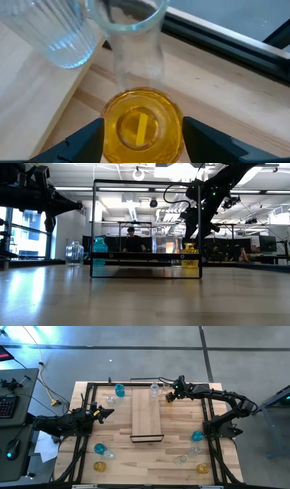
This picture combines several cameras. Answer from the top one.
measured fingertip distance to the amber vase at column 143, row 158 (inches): 0.8
